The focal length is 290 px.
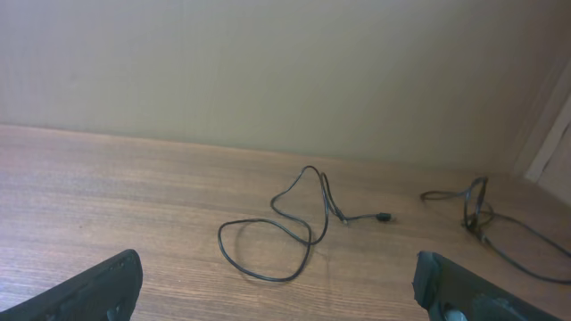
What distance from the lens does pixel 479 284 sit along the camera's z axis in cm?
6.9

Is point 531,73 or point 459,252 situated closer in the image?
point 459,252

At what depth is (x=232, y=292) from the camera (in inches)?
11.85

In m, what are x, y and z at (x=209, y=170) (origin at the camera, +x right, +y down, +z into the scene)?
(-0.135, 0.020, 0.533)

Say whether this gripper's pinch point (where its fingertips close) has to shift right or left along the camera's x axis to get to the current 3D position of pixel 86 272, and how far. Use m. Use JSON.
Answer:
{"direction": "left", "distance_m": 0.050}

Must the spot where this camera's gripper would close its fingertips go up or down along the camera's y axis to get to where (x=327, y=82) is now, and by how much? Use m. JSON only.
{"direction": "up", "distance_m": 0.191}

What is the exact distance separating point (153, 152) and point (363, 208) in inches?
16.44

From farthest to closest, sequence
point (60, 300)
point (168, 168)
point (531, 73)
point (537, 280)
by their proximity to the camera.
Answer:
point (531, 73) → point (168, 168) → point (537, 280) → point (60, 300)

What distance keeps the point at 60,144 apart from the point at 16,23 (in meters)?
0.245

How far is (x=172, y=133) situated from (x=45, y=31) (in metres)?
0.301

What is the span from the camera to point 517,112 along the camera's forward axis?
59.3 cm

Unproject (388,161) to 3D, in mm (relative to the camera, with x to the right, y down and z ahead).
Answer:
(236, 5, 644)

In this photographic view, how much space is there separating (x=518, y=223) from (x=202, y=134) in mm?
611

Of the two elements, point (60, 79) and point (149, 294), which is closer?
point (149, 294)

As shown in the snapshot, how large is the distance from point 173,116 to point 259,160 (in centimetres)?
21.6

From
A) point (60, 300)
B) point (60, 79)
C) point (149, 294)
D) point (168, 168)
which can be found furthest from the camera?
point (60, 79)

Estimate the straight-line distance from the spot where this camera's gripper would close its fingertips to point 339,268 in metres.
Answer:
0.278

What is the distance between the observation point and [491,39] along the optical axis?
53.8cm

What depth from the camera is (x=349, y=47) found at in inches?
21.88

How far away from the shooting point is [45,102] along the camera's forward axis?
619 millimetres

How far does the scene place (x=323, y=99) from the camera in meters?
0.599

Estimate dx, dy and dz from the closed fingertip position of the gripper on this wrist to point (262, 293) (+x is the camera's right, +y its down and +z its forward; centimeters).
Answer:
(-2.1, 10.6, 20.9)

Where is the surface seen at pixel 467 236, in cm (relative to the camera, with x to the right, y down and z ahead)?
(27.4, 11.4, 42.5)

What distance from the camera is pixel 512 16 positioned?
520mm

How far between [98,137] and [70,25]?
0.730 feet

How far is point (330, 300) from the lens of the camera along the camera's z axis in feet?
0.995

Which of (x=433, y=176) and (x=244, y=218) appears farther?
(x=433, y=176)
